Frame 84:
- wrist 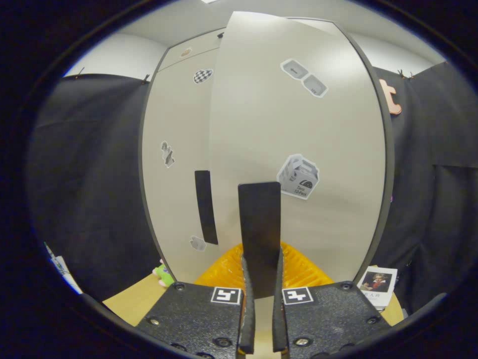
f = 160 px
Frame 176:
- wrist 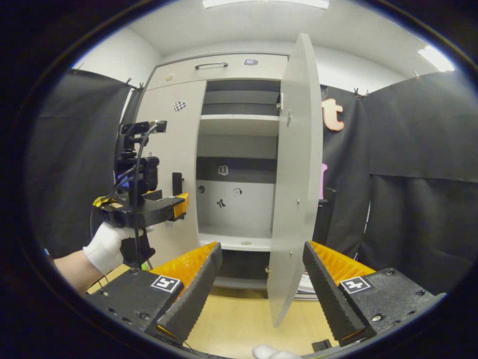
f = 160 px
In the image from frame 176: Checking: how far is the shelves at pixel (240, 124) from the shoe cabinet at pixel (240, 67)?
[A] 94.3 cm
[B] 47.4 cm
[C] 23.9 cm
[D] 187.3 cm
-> [C] 23.9 cm
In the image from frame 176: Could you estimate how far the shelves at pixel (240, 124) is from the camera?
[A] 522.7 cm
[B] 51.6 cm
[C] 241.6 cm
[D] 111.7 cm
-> [B] 51.6 cm
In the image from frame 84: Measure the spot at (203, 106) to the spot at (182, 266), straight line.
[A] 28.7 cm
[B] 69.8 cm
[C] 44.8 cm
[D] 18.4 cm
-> [C] 44.8 cm
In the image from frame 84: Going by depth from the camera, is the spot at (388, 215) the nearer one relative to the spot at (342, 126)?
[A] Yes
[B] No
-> [B] No
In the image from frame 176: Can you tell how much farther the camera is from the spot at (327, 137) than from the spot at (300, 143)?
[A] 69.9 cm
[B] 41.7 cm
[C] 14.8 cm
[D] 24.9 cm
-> [A] 69.9 cm
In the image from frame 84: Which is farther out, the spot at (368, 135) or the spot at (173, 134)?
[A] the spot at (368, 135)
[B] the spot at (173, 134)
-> [B] the spot at (173, 134)
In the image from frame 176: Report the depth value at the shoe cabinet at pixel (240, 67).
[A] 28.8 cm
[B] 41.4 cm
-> [B] 41.4 cm
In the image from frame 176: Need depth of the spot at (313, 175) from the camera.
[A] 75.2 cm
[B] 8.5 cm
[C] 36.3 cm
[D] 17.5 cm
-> [D] 17.5 cm
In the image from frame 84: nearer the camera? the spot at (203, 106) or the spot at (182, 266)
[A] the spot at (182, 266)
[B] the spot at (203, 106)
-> [B] the spot at (203, 106)
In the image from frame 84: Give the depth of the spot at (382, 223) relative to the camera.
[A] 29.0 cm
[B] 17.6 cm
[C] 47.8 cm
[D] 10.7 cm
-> [B] 17.6 cm
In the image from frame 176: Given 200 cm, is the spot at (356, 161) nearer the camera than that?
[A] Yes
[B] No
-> [A] Yes
